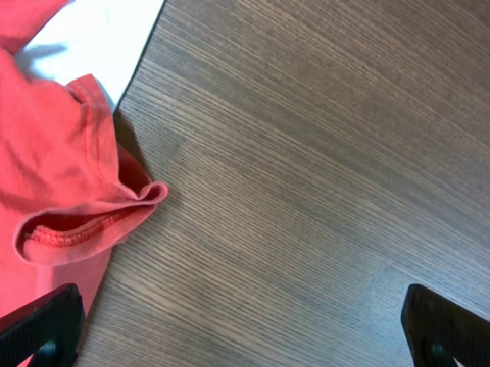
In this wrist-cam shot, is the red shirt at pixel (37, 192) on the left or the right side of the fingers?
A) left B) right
A) left
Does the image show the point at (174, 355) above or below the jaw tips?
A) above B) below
B) below
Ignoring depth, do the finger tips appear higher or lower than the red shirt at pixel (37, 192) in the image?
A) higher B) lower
B) lower
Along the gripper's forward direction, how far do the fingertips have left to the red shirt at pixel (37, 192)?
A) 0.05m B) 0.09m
B) 0.09m
